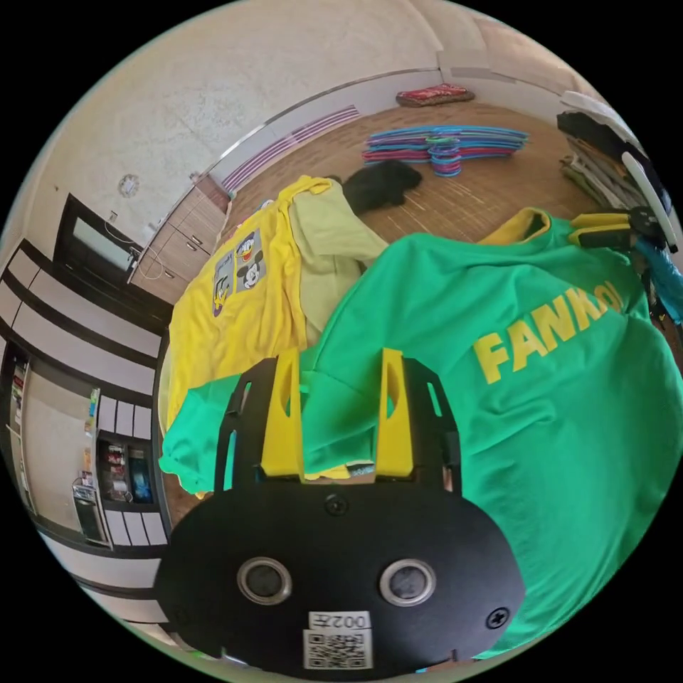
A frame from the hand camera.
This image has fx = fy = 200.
The estimated depth of point (435, 359) from the camera is 17.0 cm.
In the real scene, point (257, 257) and point (435, 359) are separated by 43.8 cm, point to point.
The camera sees point (265, 183) at a depth of 99.6 cm.
Of point (506, 339) and point (253, 262), the one nearer the lens is point (506, 339).
